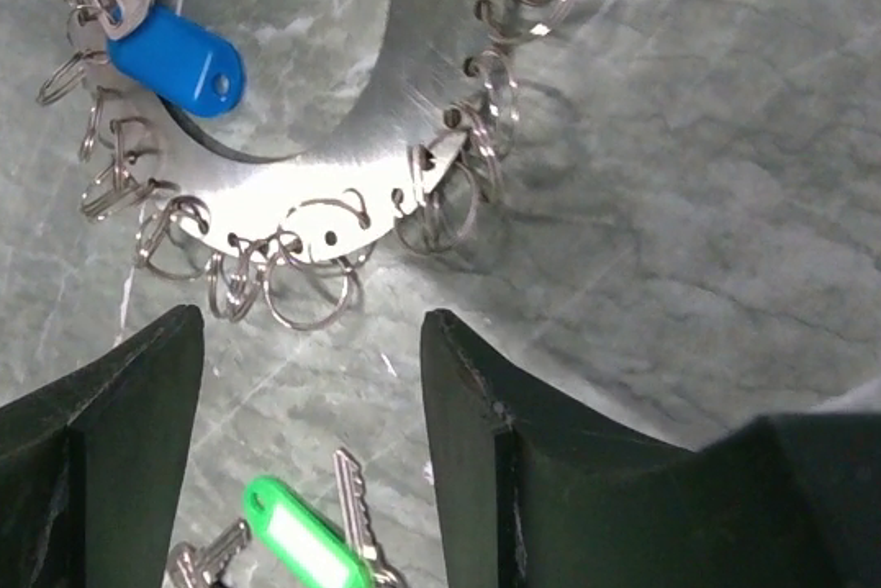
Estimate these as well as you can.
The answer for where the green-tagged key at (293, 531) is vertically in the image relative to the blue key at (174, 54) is down.
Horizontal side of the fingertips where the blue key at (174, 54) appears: left
